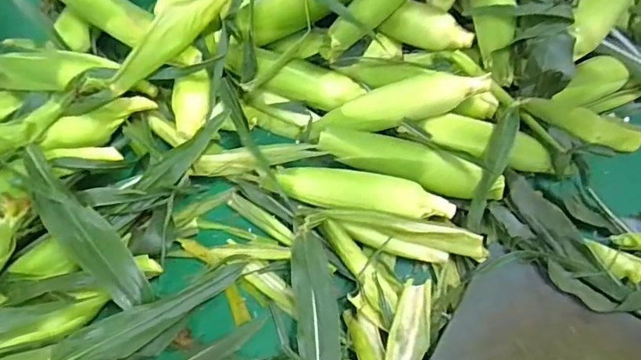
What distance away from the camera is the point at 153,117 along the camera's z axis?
64.8 centimetres

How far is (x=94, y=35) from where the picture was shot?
2.290 ft

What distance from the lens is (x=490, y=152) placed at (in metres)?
0.573

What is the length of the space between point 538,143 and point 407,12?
9.63 inches

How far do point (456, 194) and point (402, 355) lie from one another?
0.206 m

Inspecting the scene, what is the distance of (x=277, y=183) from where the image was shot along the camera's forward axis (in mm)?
599

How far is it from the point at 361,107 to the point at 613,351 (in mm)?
401

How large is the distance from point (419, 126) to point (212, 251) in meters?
0.307

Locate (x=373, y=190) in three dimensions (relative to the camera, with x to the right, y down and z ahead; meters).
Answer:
(0.065, 0.013, 0.571)

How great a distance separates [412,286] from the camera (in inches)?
21.17

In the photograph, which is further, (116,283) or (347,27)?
(347,27)

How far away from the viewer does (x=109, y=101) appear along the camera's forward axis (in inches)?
23.08

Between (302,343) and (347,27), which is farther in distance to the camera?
(347,27)

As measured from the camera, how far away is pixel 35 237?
0.544m

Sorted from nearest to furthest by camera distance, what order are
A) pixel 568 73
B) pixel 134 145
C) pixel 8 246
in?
pixel 8 246, pixel 568 73, pixel 134 145

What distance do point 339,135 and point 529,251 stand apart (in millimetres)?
268

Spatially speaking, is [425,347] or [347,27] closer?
[425,347]

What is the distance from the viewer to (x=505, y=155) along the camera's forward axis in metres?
0.556

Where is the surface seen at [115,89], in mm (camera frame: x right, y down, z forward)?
(-252, -111, 575)

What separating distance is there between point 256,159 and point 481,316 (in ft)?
1.084

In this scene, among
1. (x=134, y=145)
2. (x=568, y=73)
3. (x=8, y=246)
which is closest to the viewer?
(x=8, y=246)

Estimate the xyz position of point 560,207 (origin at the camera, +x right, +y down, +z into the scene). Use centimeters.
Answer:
(29.6, 3.4, 57.3)

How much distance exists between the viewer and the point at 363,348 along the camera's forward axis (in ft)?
1.675
